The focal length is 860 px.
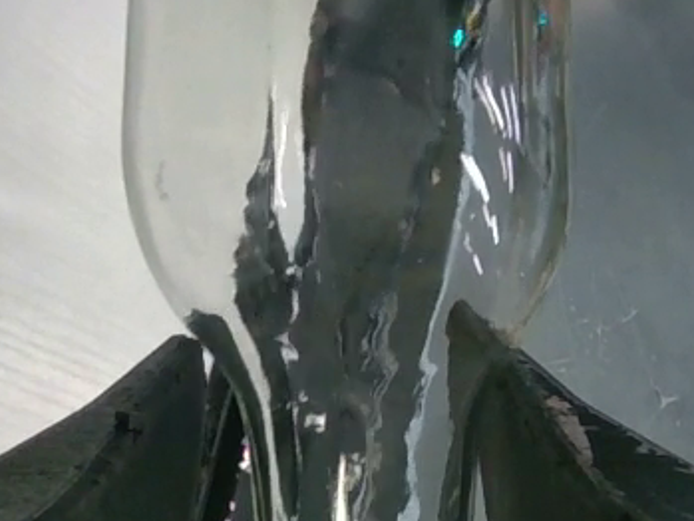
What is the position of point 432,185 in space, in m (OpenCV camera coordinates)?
(0.011, -0.009, 0.108)

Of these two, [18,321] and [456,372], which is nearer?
[456,372]

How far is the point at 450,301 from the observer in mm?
111

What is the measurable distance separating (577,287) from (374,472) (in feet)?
1.389

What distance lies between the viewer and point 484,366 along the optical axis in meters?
0.118

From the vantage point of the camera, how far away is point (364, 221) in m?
0.106

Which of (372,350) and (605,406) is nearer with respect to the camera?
(372,350)

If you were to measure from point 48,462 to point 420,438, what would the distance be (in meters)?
0.045

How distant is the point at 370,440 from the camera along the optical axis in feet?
0.354

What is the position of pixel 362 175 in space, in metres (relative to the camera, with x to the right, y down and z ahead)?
(0.002, -0.010, 0.105)

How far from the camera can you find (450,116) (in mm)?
109

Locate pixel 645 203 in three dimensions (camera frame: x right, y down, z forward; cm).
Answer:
(20.7, -3.9, 59.4)

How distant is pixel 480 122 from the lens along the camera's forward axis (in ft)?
0.364

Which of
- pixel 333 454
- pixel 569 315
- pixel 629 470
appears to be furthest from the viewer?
pixel 569 315

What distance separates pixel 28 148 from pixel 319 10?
21.3 cm

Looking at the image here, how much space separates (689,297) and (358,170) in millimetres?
563

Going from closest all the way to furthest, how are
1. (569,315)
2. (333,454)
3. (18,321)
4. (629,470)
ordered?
(629,470) → (333,454) → (18,321) → (569,315)

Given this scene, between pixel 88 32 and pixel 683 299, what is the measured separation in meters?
0.454

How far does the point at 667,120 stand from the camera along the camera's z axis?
64.8 centimetres

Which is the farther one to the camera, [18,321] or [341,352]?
[18,321]

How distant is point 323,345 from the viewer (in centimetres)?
10.7

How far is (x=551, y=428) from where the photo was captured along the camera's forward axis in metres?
0.098
